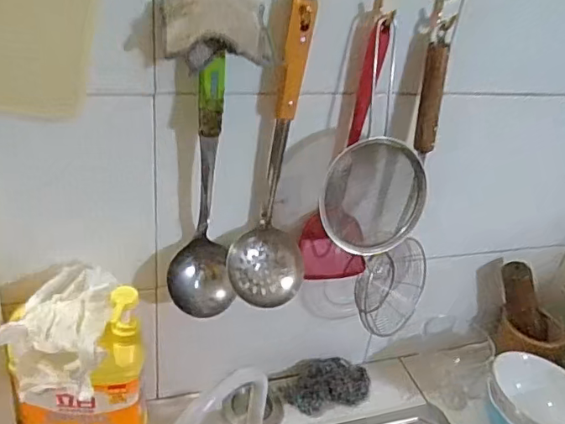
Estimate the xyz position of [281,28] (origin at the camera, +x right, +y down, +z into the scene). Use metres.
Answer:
(-0.001, -0.180, 0.520)

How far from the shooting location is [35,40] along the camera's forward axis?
1.557 ft

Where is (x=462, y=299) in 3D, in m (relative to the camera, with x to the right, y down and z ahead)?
(0.278, 0.136, 0.828)

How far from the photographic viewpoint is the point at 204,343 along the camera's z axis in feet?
2.75

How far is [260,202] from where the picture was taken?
616 mm

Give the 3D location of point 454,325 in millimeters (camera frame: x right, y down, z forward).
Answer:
(267, 176, 828)

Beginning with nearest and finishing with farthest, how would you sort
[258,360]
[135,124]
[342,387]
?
[135,124] → [342,387] → [258,360]

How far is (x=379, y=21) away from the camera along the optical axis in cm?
54.0

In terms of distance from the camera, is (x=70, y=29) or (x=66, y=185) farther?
(x=66, y=185)

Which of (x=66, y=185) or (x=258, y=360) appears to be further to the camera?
(x=258, y=360)

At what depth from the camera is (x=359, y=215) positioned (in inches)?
26.57

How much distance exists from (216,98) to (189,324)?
1.443ft

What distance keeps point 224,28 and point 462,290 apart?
22.32 inches

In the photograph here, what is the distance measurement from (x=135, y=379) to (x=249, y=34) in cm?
40.1

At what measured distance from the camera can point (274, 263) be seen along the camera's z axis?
0.66 meters

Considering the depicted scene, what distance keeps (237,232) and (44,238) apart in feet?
0.72

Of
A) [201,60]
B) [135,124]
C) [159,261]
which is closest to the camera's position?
[201,60]

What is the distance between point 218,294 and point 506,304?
473 mm

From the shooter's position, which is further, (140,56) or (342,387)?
(342,387)

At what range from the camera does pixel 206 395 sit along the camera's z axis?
1.552 ft

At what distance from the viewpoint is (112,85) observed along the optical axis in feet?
1.68

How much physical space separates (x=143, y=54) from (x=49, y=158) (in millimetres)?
150

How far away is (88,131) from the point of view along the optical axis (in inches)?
21.09
